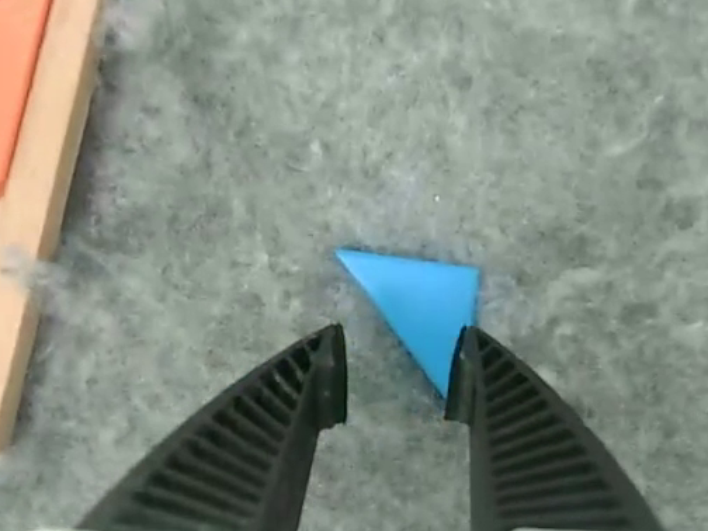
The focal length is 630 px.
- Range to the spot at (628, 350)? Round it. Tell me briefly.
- Estimated at 16 centimeters.
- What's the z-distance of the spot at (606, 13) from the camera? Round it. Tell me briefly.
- It's 16 centimeters away.
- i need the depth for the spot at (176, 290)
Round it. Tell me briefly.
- Around 15 centimeters.
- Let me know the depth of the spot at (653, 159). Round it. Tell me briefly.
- Depth: 16 centimeters.
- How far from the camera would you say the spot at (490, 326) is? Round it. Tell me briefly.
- It's about 16 centimeters away.
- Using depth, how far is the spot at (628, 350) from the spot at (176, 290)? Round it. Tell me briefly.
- Straight line: 11 centimeters.
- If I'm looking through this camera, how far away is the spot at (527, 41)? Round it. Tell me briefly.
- Close to 16 centimeters.
